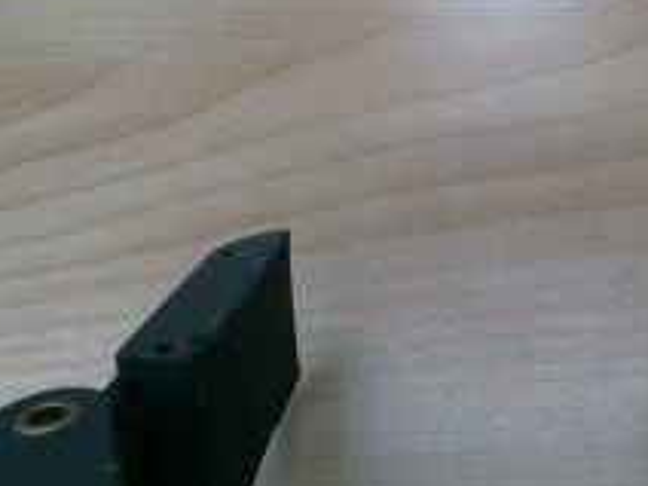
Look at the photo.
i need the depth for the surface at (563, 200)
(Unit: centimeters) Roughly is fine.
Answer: 12 centimetres
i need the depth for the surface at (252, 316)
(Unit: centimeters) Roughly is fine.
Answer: 8 centimetres
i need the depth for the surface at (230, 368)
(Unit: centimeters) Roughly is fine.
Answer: 7 centimetres
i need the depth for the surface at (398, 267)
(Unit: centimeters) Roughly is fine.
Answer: 12 centimetres
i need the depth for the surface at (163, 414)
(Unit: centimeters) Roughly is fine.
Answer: 7 centimetres
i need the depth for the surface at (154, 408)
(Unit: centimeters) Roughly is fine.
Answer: 7 centimetres
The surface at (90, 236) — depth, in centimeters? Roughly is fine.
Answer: 14 centimetres
